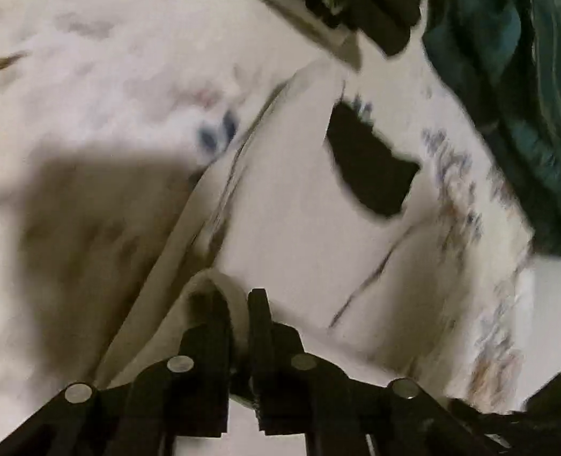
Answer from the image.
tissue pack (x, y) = tissue pack not visible
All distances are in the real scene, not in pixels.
measured distance pixel x=396, y=181 to pixel x=264, y=36 = 8.5 inches
floral cover pixel = x=17, y=73
